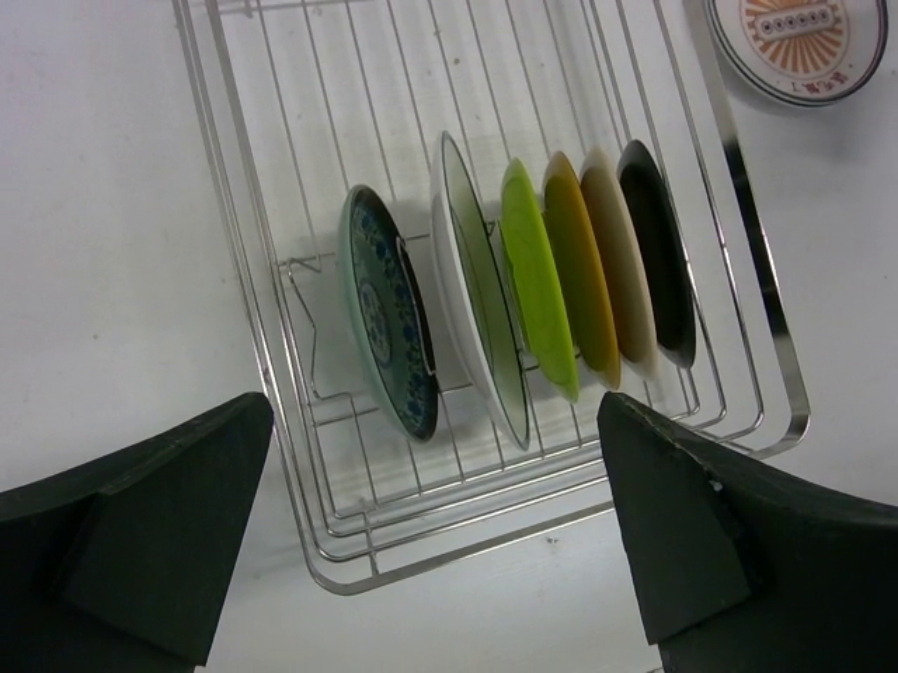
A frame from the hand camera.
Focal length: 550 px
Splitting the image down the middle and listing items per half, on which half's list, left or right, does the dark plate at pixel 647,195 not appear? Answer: left
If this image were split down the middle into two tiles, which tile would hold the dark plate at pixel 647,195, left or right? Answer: right
